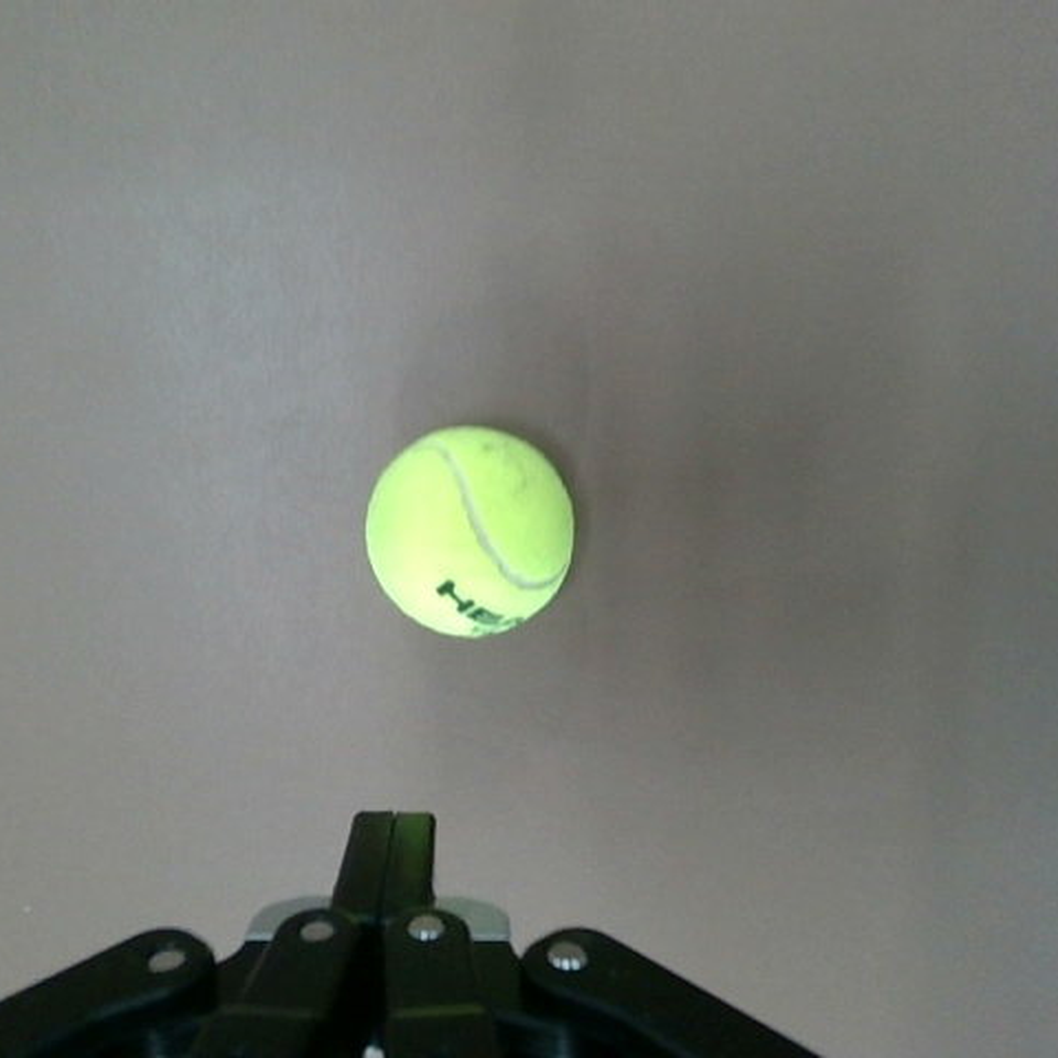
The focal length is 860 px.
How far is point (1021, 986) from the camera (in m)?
0.333
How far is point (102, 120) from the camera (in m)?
0.280
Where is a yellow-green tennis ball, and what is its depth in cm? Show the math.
Position in the image: (470, 523)
Endpoints: (469, 426), (469, 635)
Size in the image = 635 - 426 = 209 px
Physical size ≈ 6.4 cm
Depth = focal length × physical size / size in the image = 860 × 6.4 / 209 = 26.3 cm
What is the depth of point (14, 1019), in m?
0.097
